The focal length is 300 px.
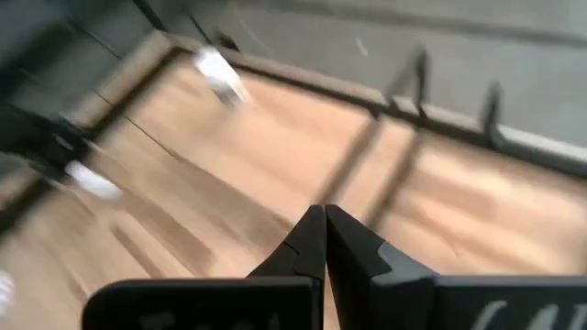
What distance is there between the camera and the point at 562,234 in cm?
33.0

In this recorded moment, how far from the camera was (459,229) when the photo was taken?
1.191 ft

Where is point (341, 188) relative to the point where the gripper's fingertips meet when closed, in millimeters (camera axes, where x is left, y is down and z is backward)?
(-45, 13, -288)

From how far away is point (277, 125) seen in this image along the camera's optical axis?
18.57 inches

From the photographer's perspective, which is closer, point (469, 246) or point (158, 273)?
point (469, 246)

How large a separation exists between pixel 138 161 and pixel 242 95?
10.20 inches

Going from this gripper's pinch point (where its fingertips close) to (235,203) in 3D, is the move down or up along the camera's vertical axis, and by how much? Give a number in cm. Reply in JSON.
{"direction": "down", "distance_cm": 4.3}

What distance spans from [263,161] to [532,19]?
5.718ft

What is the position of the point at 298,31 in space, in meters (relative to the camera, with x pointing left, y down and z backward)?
(0.011, -0.921, -2.057)

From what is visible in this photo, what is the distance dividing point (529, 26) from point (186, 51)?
1.636 metres

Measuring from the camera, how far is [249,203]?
466mm

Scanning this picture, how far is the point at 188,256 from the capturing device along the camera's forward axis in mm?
450

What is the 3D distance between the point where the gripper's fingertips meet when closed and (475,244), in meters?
0.321

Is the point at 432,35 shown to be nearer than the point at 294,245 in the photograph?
No

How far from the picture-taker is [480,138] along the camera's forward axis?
1.352 ft

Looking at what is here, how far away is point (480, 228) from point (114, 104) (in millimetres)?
773

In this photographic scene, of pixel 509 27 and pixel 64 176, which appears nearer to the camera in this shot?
pixel 64 176

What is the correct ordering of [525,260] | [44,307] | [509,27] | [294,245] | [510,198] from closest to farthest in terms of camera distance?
[294,245]
[525,260]
[510,198]
[44,307]
[509,27]

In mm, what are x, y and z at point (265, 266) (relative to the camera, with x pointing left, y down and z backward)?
(7, 22, -63)

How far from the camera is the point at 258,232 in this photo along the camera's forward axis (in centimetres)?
43.7

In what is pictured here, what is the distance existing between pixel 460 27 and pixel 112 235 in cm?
184.2

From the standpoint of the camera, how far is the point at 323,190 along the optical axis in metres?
0.398

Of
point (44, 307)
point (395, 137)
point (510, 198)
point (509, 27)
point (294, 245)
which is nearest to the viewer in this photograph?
point (294, 245)

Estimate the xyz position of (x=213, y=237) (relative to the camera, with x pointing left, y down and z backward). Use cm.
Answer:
(13.3, 11.3, -45.5)

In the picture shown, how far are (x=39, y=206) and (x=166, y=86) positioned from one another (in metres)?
0.362

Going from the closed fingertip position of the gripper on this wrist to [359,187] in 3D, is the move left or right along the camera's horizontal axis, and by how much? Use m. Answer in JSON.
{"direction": "right", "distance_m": 0.068}

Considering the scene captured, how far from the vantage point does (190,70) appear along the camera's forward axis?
701 millimetres
